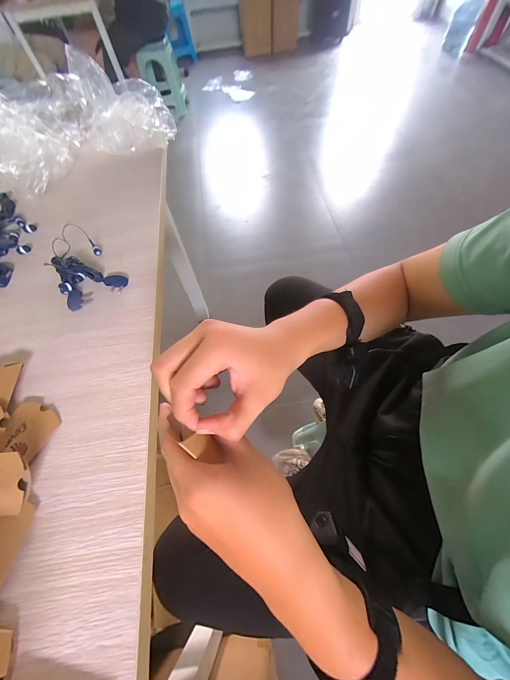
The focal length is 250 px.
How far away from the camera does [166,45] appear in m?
1.415

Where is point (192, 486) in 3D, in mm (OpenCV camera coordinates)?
(-41, 97, 169)

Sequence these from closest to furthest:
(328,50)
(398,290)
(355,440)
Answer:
(398,290)
(355,440)
(328,50)

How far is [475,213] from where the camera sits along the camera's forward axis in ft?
4.239

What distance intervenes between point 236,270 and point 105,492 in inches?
51.65

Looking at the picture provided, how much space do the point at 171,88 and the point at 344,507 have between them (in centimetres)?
242.9

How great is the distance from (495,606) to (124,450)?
0.367 metres

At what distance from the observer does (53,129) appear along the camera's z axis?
0.543 metres

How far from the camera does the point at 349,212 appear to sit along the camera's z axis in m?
1.305

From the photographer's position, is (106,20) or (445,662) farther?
(106,20)

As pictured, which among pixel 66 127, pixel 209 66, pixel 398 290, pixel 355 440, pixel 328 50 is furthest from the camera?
pixel 209 66

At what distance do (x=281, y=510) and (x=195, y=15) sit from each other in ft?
6.016

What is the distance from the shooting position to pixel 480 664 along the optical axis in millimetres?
275

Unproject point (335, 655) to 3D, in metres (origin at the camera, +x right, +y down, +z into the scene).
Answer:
(0.052, 0.206, 0.166)

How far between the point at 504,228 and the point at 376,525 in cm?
39.0

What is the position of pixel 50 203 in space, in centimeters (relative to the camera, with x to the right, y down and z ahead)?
(-39.0, -26.2, 48.5)

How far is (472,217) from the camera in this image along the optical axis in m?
1.302

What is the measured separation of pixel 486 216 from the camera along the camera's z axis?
1302 mm

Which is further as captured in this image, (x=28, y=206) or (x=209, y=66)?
(x=209, y=66)

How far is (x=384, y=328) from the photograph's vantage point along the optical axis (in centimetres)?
34.8

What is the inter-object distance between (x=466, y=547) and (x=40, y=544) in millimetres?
417

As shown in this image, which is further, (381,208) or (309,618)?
(381,208)

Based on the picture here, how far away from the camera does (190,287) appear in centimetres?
100.5
